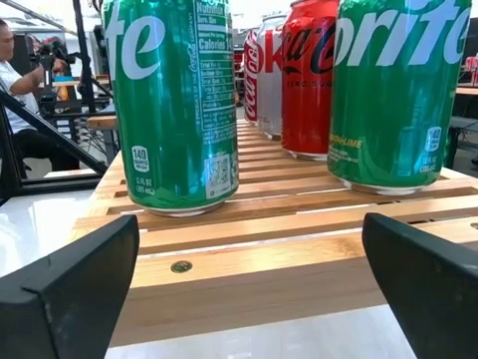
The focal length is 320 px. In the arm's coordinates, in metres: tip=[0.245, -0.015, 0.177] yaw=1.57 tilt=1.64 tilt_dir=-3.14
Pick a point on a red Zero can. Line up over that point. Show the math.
Red Zero can: pixel (310, 23)
Spot straight below the gripper: (254, 297)
Offset right in the image ≈ 0.057 m
Offset up in the image ≈ 0.161 m
Image right, in the arm's axes = (cos(yaw), sin(yaw)) = (cos(1.57), sin(1.57)) = (0.001, 1.000)
Image up, in the arm's axes = (-sin(yaw), cos(yaw)) = (-1.000, 0.001)
Move = offset right · image right + offset up · image up = 0.057 · (0.001, 1.000) + 0.161 · (-1.000, 0.001) = (-0.161, 0.057) m
Target = tip + move = (0.245, -0.015) + (-0.161, 0.057) = (0.084, 0.042) m
Length of the move = √((-0.161)² + 0.057²) = 0.171 m
Lined up already (within 0.02 m)? 0.171 ≥ 0.02, so no
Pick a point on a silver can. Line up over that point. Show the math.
Silver can: pixel (268, 38)
Spot straight below the gripper: (254, 297)
Offset right in the image ≈ 0.038 m
Offset up in the image ≈ 0.253 m
Image right, in the arm's axes = (cos(yaw), sin(yaw)) = (cos(1.57), sin(1.57)) = (0.001, 1.000)
Image up, in the arm's axes = (-sin(yaw), cos(yaw)) = (-1.000, 0.001)
Move = offset right · image right + offset up · image up = 0.038 · (0.001, 1.000) + 0.253 · (-1.000, 0.001) = (-0.253, 0.038) m
Target = tip + move = (0.245, -0.015) + (-0.253, 0.038) = (-0.008, 0.023) m
Length of the move = √((-0.253)² + 0.038²) = 0.256 m
Lined up already (within 0.02 m)? 0.256 ≥ 0.02, so no
